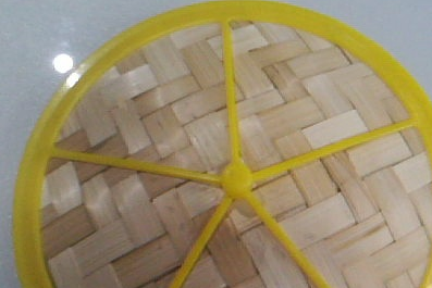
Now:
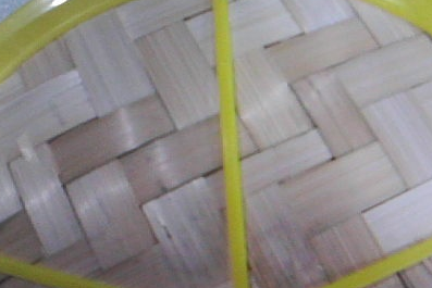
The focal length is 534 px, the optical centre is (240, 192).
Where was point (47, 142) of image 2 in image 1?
[131, 99]
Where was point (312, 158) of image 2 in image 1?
[274, 102]
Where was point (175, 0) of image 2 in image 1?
[200, 29]
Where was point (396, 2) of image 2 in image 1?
[321, 30]
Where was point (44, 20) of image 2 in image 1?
[129, 40]
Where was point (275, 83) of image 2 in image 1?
[255, 67]
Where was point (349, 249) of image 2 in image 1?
[294, 146]
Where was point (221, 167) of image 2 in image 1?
[225, 106]
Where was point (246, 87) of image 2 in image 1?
[238, 70]
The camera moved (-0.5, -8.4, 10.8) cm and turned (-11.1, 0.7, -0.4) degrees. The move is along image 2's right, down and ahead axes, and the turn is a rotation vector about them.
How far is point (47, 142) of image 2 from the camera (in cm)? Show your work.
In image 1: (131, 99)
Lens distortion: small
With the camera's turn undone = (131, 99) rotated by (11.1, -0.7, 0.4) degrees = (119, -14)
Shift in y = -14 - 142 = -156 px
Pixels from centre = -14 - 192 = -206 px
Depth = (focal length * move down - pixels from centre * move ahead) / shift = (534 * (-8.4) - (-206) * 10.8) / (-156) = (-4485.6 - (-2224.8)) / (-156) = -2260.8 / (-156) = 14.5 cm
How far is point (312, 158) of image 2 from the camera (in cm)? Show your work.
In image 1: (274, 102)
Lens distortion: small
With the camera's turn undone = (274, 102) rotated by (11.1, -0.7, 0.4) degrees = (270, -9)
Shift in y = -9 - 158 = -167 px
Pixels from centre = -9 - 192 = -201 px
Depth = (focal length * move down - pixels from centre * move ahead) / shift = (534 * (-8.4) - (-201) * 10.8) / (-167) = (-4485.6 - (-2170.8)) / (-167) = -2314.8 / (-167) = 13.9 cm
